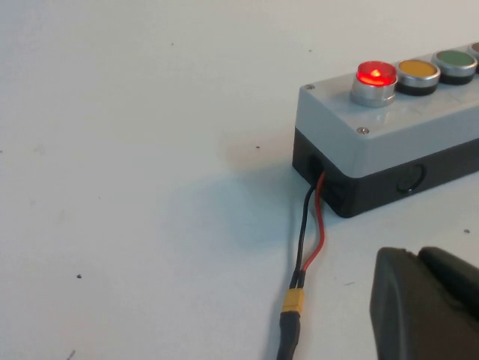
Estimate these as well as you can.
In the picture, would the yellow button be moved right or left to get to the yellow connector? Answer: Left
hey, quick one: which side does the screw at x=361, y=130 need to scoot toward to be centred horizontally in the picture? Answer: Left
Vertical direction only, in the image: which way is the yellow button from the screw, up or down? Answer: Up
With the screw as the fixed target, is the yellow connector moved down or up in the image? Answer: Up
